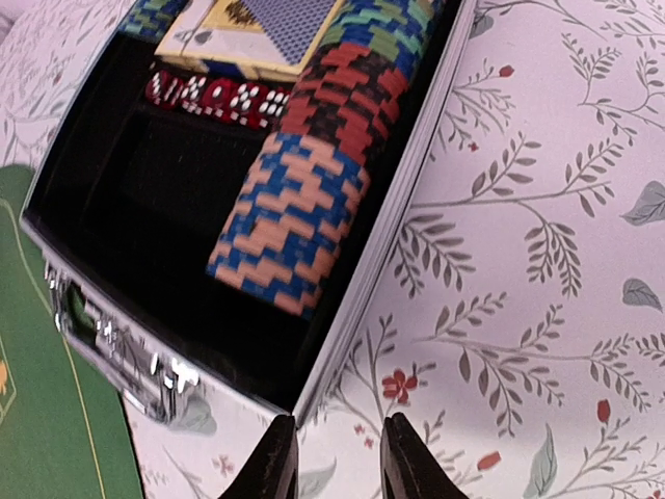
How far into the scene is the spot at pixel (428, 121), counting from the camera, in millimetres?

I'd estimate 107 millimetres.

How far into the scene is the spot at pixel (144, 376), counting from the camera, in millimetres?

I'd estimate 147 millimetres.

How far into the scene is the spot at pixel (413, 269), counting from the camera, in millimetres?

I'd estimate 130 millimetres.

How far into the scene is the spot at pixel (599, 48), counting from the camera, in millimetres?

I'd estimate 124 millimetres.

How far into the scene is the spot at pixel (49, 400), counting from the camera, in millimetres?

I'd estimate 164 millimetres.

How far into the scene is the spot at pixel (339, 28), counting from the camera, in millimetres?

I'd estimate 113 millimetres.

